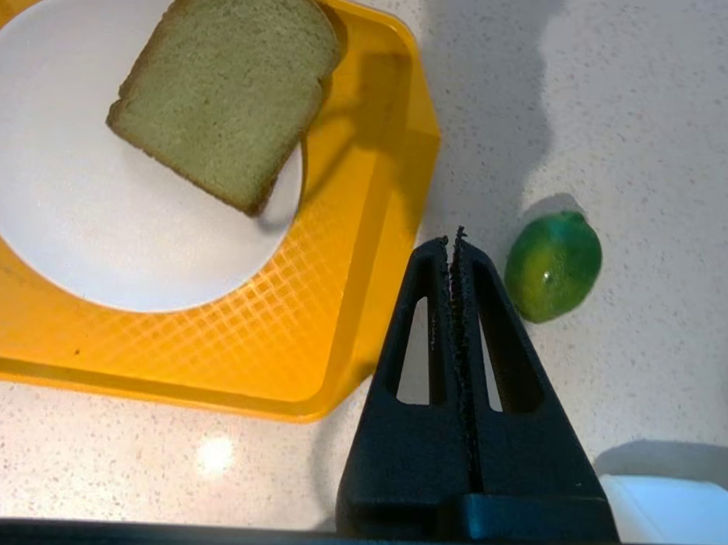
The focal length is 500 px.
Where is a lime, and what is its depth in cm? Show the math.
Pixel: (553, 266)
Endpoints: (529, 222), (575, 307)
Size in the image = √((575 − 529)² + (307 − 222)²) = 97 px
True size ≈ 6.7 cm
Distance from the camera = focal length × true size ÷ size in the image = 500 × 6.7 ÷ 97 = 34.5 cm
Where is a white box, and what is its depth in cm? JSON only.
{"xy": [678, 510], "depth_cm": 39.6}
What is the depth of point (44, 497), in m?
0.385
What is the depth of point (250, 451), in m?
0.400
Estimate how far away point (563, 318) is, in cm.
40.9
